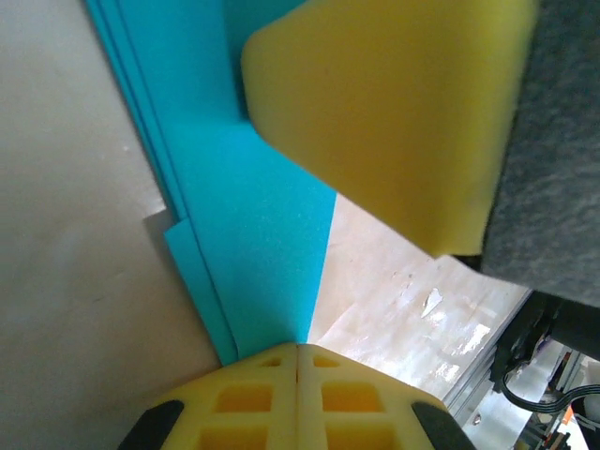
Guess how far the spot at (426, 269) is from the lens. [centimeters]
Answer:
13.4 cm
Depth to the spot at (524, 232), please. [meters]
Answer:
0.040 m
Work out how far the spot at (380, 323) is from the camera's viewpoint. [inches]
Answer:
4.9 in
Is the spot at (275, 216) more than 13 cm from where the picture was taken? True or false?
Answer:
false
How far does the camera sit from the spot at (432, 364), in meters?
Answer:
0.180 m
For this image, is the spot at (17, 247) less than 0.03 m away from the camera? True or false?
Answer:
false
